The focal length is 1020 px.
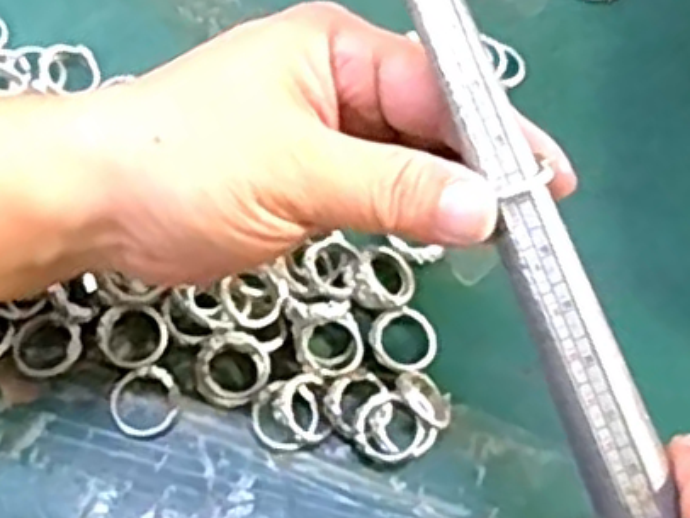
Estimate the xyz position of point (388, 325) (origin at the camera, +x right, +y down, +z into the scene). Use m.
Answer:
(0.015, 0.022, 0.343)

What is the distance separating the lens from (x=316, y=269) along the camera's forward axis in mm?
346

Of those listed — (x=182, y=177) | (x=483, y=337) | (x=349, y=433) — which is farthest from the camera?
(x=483, y=337)

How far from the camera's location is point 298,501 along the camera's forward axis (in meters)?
0.32

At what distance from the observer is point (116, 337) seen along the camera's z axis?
334 millimetres

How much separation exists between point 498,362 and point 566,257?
0.349 ft

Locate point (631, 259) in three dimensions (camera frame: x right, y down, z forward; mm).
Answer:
(101, 0, 359)

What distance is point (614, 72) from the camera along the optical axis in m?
0.39

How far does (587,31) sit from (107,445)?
9.43 inches

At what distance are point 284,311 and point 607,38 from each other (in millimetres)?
176

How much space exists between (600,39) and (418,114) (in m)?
0.17

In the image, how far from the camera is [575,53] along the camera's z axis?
397 millimetres

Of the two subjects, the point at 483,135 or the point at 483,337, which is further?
the point at 483,337

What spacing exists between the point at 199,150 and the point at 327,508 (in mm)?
131

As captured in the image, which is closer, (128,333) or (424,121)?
(424,121)

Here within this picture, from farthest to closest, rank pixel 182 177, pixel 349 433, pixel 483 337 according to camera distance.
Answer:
pixel 483 337 > pixel 349 433 > pixel 182 177

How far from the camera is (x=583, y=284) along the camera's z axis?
248 mm

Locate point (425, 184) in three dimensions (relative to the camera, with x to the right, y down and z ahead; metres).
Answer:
(0.019, -0.018, 0.243)

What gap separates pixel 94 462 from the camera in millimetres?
320

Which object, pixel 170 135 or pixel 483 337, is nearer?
pixel 170 135

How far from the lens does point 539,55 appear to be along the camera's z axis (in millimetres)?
394

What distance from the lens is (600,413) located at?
9.84 inches

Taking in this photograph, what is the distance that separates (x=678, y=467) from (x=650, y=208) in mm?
139
